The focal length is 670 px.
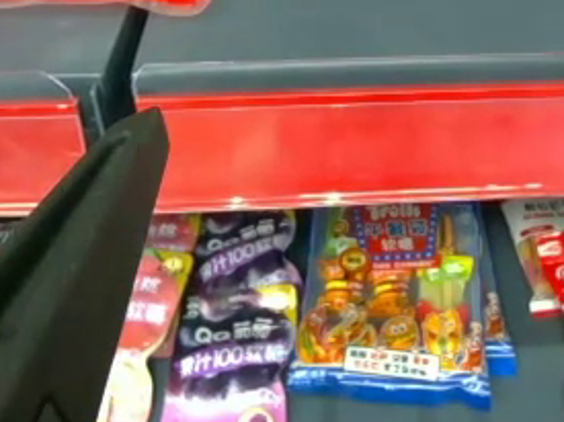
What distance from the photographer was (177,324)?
1.816 feet

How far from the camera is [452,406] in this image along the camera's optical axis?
0.478 metres

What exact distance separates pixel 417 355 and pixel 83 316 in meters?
0.416

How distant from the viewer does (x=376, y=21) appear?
235 millimetres

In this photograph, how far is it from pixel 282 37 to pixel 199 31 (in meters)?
0.029

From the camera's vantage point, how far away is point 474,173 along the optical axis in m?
0.236

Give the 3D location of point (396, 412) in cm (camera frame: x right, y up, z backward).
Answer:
(8.3, -14.3, -48.0)

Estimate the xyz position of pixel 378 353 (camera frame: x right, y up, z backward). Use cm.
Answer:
(7.0, -10.2, -48.5)

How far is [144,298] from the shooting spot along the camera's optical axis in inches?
21.97

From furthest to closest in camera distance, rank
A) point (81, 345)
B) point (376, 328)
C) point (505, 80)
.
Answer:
point (376, 328) > point (505, 80) > point (81, 345)

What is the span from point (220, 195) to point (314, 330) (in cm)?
26.8

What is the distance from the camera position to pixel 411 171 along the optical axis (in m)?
0.239

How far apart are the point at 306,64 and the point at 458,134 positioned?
58 mm

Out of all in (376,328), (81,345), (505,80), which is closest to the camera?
(81,345)

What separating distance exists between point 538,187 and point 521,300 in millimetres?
312

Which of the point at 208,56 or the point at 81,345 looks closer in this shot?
the point at 81,345

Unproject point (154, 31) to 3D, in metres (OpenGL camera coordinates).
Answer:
(-0.043, 0.063, -0.238)

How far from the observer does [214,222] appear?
23.88 inches

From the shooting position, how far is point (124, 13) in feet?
0.766

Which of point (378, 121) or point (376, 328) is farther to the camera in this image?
point (376, 328)

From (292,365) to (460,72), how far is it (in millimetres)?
321

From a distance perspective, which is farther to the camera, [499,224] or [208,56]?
[499,224]

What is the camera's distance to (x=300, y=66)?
0.226 m
